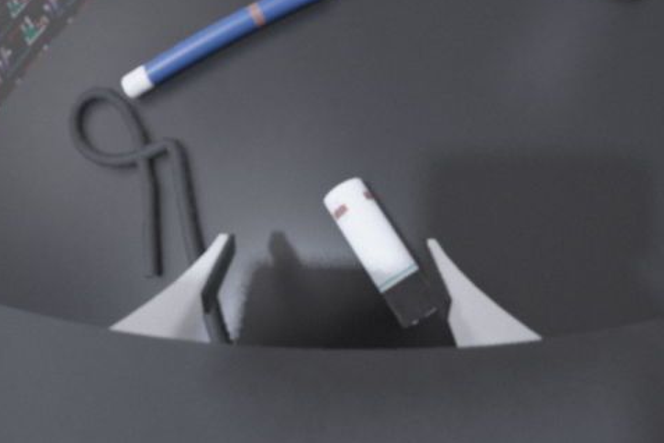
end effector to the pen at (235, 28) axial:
3 inches
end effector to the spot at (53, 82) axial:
3 inches
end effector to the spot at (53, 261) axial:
1 inch
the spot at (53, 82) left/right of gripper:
left
